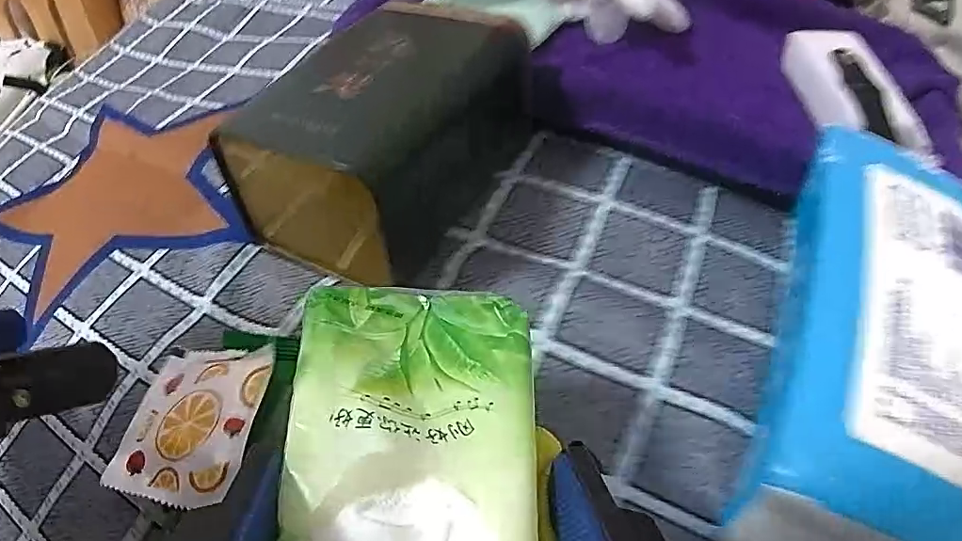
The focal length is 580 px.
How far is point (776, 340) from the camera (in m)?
0.187
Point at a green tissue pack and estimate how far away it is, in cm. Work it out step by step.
Location: (409, 466)
Edge pixels: (284, 457), (534, 470)
Apparent size = √((534 − 284)² + (470 − 457)²) = 250 px
Real size ≈ 4.6 cm
Distance from the camera = focal length × real size ÷ apparent size = 580 × 4.6 ÷ 250 = 10.7 cm
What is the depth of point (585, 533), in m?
0.087
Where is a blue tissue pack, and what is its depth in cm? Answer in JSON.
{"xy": [880, 469], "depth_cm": 10.2}
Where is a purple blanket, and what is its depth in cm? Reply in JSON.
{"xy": [692, 118], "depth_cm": 21.8}
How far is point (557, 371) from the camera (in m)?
0.192
